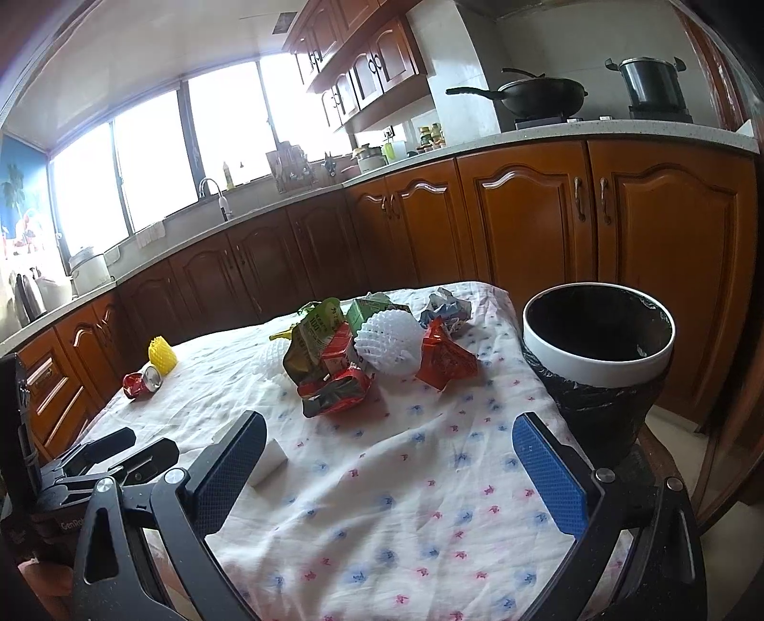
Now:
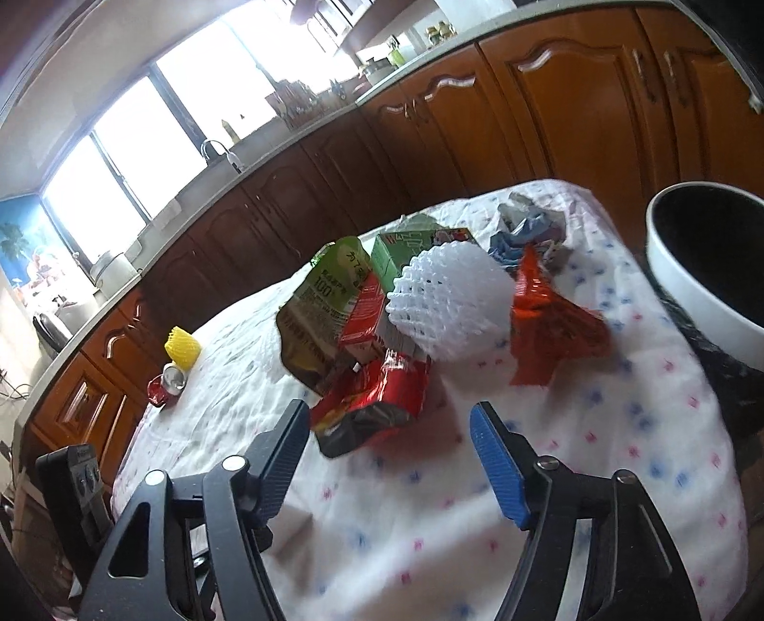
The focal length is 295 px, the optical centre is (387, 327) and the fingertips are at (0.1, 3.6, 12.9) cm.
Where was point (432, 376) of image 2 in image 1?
[374, 383]
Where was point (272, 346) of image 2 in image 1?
[272, 354]
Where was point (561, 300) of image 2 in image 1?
[450, 342]
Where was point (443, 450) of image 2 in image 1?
[377, 420]
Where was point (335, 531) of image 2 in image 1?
[305, 464]
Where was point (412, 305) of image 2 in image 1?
[370, 337]
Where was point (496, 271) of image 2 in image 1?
[418, 327]
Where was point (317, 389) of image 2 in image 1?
[301, 383]
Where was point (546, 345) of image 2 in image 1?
[440, 367]
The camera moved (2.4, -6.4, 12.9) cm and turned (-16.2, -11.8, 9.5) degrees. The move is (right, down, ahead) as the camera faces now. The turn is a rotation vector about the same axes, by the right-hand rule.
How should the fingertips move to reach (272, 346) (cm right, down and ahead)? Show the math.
Same point in image 1: (272, 354)
Lens distortion: small
Without the rotation = (272, 354) rotated by (16.2, 11.8, -9.5) degrees = (336, 284)
Shift in x = 336 - 272 = 64 px
Pixels from centre = 336 - 387 = -51 px
Depth = (focal length * move right - pixels from centre * move ahead) / shift = (295 * 2.4 - (-51) * 12.9) / 64 = (708 - (-657.9)) / 64 = 1365.9 / 64 = 21.3 cm
Right of the camera ≈ -8.9 cm
Down from the camera ≈ 1.4 cm
Offset = (right, down, depth) - fingertips = (-8.9, 1.4, 21.3) - (0.1, 3.6, 12.9) = (-9.0, -2.2, 8.4) cm
Between the fingers? no
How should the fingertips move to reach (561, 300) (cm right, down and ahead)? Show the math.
Same point in image 1: (450, 342)
Lens distortion: noticeable, but triangulation still works here
Without the rotation = (450, 342) rotated by (16.2, 11.8, -9.5) degrees = (515, 238)
Shift in y = 238 - 300 = -62 px
Pixels from centre = 238 - 327 = -89 px
Depth = (focal length * move down - pixels from centre * move ahead) / shift = (295 * (-6.4) - (-89) * 12.9) / (-62) = (-1888 - (-1148.1)) / (-62) = -739.9 / (-62) = 11.9 cm
Right of the camera ≈ 8.0 cm
Down from the camera ≈ -1.3 cm
Offset = (right, down, depth) - fingertips = (8.0, -1.3, 11.9) - (0.1, 3.6, 12.9) = (7.9, -4.9, -1.0) cm
Between the fingers? no
